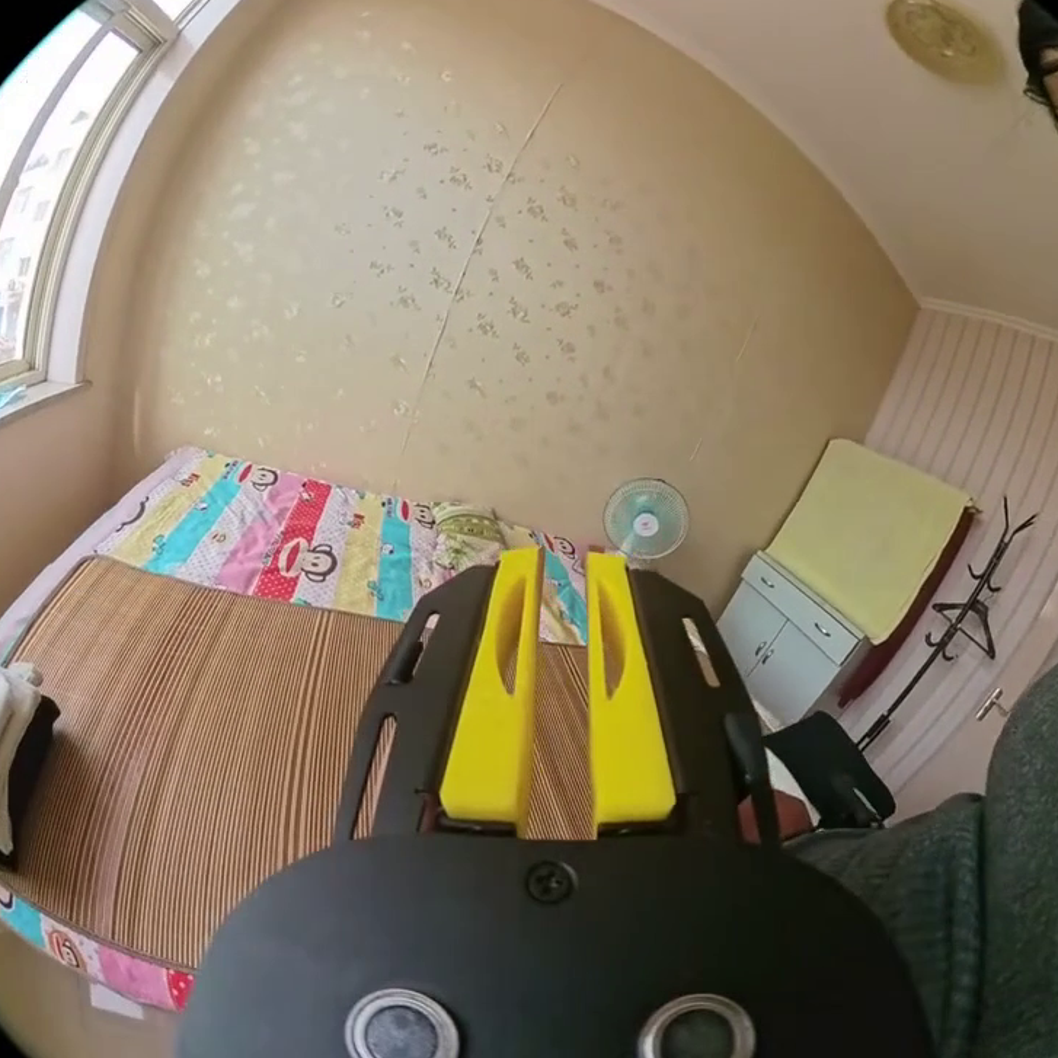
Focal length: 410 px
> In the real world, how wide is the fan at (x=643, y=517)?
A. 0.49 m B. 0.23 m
A. 0.49 m
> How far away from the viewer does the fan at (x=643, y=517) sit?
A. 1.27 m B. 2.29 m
B. 2.29 m
